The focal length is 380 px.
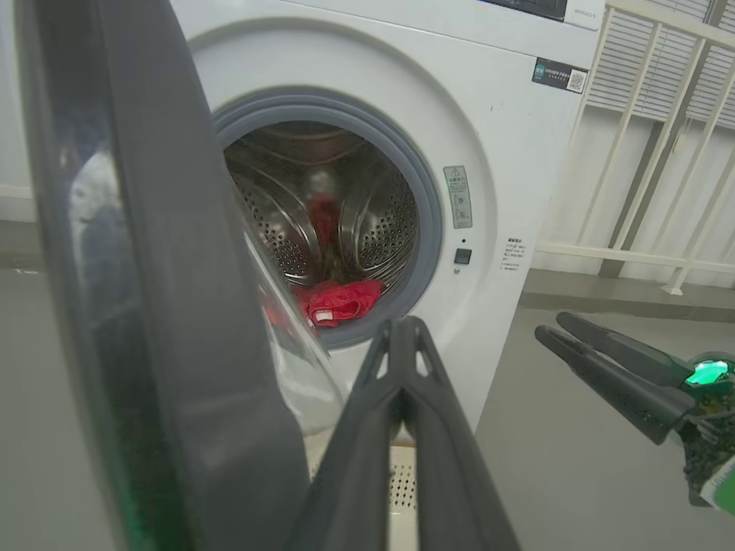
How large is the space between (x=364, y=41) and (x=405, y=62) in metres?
0.05

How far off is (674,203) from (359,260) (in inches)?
54.67

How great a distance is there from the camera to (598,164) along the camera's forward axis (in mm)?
1486

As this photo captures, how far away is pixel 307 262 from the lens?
0.90 meters

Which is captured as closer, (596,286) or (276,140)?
(276,140)

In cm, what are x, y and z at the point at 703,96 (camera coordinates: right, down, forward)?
(122.3, -66.3, 123.0)

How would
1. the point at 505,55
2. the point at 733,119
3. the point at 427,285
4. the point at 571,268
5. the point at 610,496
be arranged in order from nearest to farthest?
the point at 505,55 → the point at 427,285 → the point at 610,496 → the point at 733,119 → the point at 571,268

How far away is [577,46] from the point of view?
1.289 ft

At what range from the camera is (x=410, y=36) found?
15.11 inches

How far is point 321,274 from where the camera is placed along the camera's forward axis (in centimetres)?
91.2

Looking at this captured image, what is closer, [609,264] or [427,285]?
[427,285]

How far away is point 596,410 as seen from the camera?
0.94 meters

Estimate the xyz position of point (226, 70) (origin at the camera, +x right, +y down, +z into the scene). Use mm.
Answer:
(-145, -212, 403)

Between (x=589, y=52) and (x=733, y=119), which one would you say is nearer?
(x=589, y=52)

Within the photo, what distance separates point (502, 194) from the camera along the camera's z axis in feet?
1.50

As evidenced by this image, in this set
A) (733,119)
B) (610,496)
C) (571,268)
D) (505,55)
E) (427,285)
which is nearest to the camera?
(505,55)

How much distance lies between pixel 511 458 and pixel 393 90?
77.8 cm

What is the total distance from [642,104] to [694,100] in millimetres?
186

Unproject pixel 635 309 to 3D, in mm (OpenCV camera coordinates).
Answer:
(1135, 144, 1455)

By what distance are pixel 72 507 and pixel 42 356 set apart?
1.694 ft

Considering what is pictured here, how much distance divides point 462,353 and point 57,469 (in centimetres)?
76.5

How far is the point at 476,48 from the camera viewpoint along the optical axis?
390 mm

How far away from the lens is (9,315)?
3.686 ft
